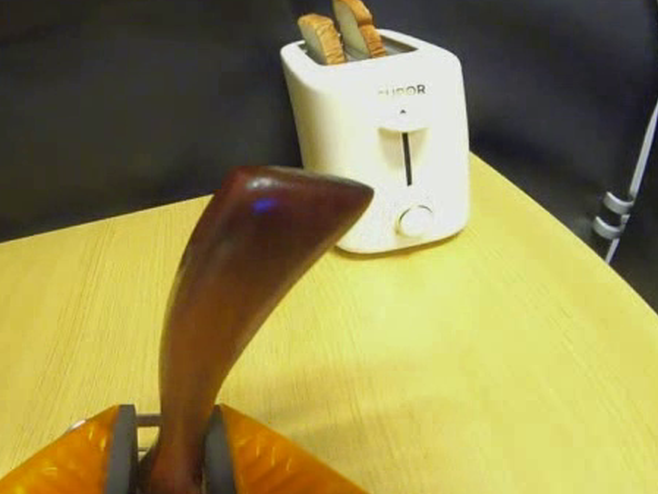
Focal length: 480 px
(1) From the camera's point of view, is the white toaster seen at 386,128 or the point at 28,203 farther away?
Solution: the point at 28,203
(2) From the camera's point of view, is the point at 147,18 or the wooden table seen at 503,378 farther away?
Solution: the point at 147,18
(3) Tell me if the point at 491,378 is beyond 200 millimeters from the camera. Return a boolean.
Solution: true
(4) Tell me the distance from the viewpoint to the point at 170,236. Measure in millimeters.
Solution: approximately 458 millimeters
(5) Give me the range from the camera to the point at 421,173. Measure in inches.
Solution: approximately 13.2 inches
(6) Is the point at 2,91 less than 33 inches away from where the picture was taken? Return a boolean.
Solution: true
